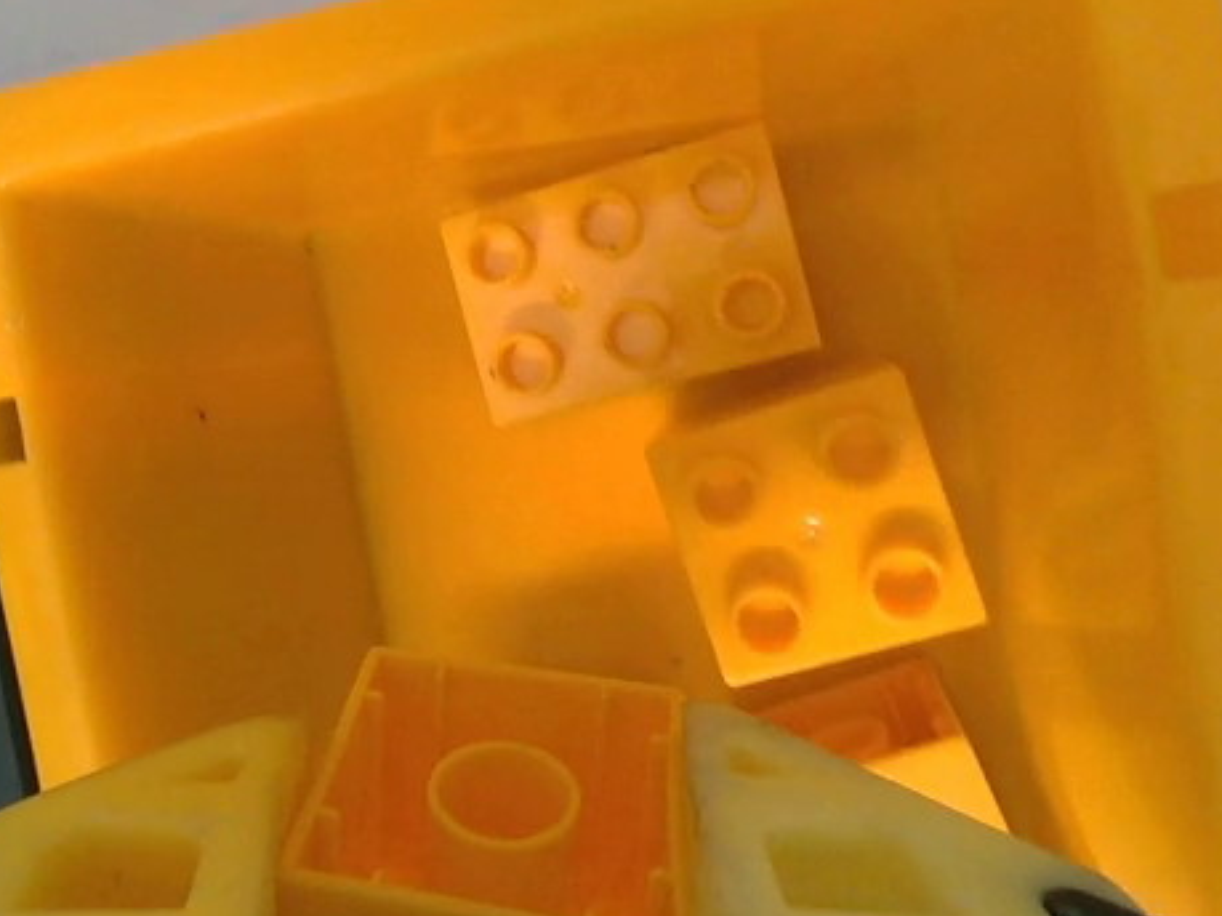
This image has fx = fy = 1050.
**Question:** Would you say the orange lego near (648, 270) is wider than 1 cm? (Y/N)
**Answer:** Y.

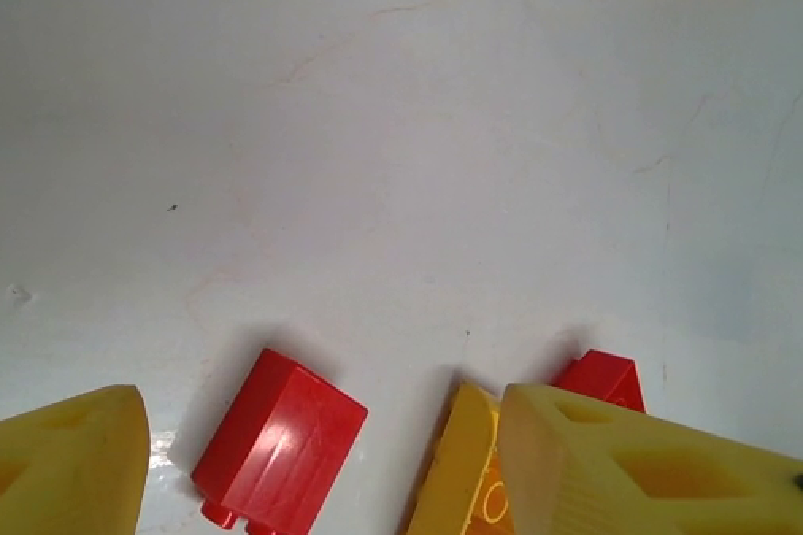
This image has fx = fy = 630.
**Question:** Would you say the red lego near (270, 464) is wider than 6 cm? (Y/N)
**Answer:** N.

